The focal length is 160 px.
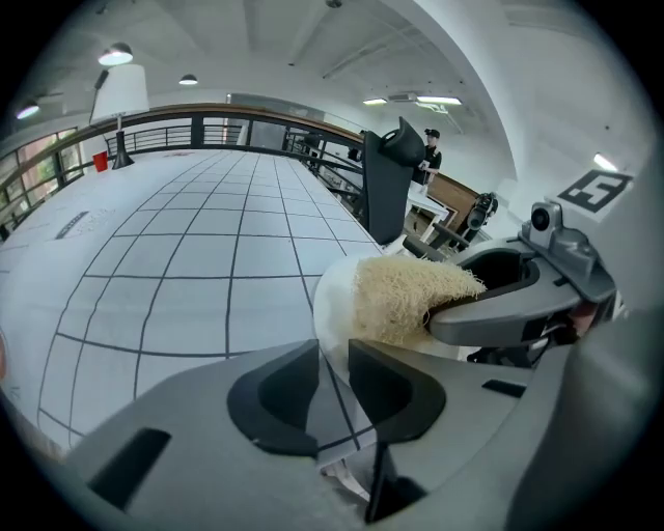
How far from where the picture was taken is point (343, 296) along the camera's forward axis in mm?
151

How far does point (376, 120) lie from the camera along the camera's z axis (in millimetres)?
4525

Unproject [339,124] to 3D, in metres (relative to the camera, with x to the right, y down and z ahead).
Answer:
(0.241, -5.082, 4.586)

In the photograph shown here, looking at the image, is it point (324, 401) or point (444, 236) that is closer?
point (324, 401)

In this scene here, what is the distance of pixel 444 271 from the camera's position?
0.091m

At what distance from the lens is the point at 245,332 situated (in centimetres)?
10.0

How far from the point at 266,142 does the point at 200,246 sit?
22.074ft

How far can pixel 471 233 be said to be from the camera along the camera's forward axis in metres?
2.878

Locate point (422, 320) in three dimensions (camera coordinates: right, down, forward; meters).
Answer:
(0.057, 0.036, 0.088)

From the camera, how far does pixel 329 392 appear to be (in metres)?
0.090

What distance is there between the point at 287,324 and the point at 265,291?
3.6 centimetres

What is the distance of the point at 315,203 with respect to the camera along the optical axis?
1.044 ft

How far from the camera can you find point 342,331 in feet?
0.410

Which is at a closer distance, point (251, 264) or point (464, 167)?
point (251, 264)

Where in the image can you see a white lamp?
(120, 99)

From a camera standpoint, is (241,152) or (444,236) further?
(444,236)

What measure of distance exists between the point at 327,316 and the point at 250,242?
0.123 metres

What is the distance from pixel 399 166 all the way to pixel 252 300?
2.905ft
